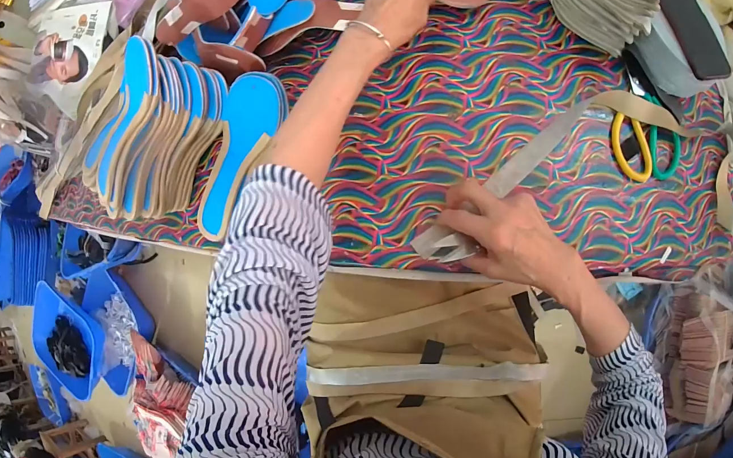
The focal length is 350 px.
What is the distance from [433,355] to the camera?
0.452m

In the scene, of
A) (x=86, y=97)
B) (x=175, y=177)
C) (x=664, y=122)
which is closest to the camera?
(x=664, y=122)

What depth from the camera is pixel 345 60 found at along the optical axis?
0.994 feet

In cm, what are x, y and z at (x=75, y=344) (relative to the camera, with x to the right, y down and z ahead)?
(-143.5, 64.3, 122.6)

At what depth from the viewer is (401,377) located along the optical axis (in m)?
0.440

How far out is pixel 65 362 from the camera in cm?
114.9

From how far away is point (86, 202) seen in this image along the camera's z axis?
0.571 m

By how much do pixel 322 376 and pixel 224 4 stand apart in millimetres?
525

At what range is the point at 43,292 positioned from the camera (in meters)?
1.185

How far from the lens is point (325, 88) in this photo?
301mm

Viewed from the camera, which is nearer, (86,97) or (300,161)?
(300,161)

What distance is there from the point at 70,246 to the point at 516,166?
1.651 meters

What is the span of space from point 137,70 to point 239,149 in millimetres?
171

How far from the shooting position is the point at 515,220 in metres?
0.303

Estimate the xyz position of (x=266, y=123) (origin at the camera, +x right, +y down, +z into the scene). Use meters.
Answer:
(-0.121, -0.127, 0.396)

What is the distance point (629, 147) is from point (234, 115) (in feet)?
1.610

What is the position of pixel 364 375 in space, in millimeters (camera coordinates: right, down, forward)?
(-1, 204, 456)

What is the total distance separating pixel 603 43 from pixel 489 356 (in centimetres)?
43.9

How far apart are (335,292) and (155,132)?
32.9cm

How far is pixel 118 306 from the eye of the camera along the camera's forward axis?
4.365ft

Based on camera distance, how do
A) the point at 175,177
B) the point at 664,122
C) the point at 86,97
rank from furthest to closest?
the point at 86,97 → the point at 175,177 → the point at 664,122

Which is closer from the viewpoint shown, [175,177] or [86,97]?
[175,177]

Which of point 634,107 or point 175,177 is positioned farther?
point 175,177
